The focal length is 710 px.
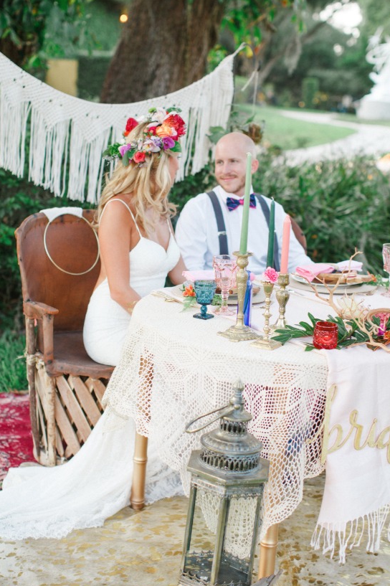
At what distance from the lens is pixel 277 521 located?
2341 millimetres

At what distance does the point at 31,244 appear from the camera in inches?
138

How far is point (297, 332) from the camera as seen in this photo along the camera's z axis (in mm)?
2378

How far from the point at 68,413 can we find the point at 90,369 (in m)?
0.34

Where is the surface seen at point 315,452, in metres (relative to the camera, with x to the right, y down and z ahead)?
(0.40, 0.53, 2.34)

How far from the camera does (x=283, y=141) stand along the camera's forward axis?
16691 mm

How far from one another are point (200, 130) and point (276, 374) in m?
2.75

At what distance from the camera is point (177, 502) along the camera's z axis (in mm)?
3164

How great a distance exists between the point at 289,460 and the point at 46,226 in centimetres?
191

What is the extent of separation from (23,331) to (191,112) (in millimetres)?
2138

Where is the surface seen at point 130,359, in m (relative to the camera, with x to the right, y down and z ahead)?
(-0.25, 0.25, 2.68)

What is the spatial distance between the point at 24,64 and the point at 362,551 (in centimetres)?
421

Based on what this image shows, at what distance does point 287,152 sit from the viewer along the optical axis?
44.9 ft

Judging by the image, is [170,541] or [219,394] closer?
[219,394]

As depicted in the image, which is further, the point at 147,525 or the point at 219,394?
the point at 147,525

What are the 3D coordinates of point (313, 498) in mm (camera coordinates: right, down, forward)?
(548, 946, 3289)

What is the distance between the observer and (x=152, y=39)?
5531mm

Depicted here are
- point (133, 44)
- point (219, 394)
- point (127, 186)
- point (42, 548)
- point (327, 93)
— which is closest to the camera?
point (219, 394)

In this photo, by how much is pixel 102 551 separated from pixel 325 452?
3.41 feet

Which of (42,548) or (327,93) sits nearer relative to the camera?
(42,548)

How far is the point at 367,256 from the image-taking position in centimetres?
593

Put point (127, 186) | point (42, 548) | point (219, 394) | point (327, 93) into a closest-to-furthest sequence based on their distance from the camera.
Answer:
point (219, 394), point (42, 548), point (127, 186), point (327, 93)

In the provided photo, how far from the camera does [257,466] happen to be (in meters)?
2.16
